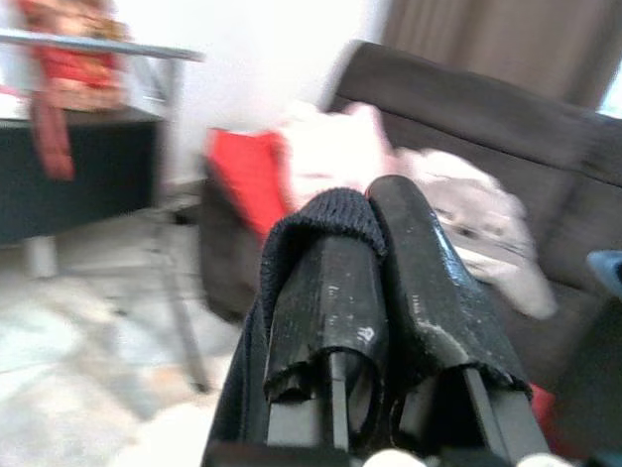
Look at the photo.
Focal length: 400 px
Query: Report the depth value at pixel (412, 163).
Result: 43.0 in
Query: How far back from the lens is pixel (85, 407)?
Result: 37.8 in
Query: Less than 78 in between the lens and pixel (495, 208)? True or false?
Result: true
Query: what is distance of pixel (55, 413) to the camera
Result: 36.7 in
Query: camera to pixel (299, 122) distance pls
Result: 36.8 in
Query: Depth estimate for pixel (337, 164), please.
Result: 37.2 in
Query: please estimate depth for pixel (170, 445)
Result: 36.3 in
